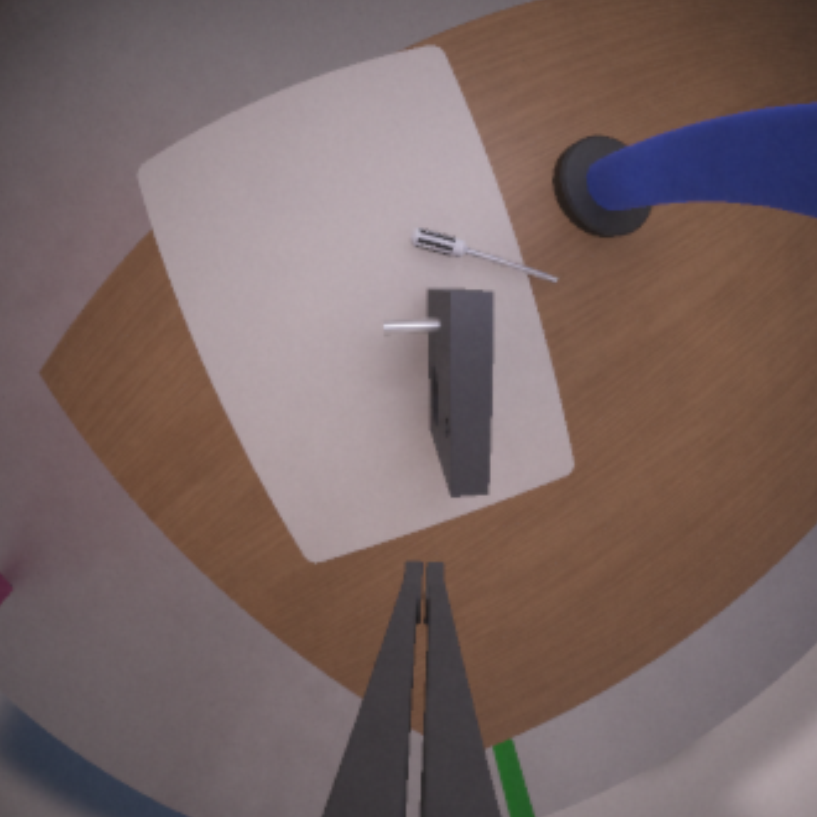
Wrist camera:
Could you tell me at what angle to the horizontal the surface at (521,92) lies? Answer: Approx. 0°
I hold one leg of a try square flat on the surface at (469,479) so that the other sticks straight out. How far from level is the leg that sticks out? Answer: Approx. 90°
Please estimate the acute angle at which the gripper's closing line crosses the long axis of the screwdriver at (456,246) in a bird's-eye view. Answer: Approx. 12°
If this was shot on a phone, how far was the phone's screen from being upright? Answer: Approx. 73°
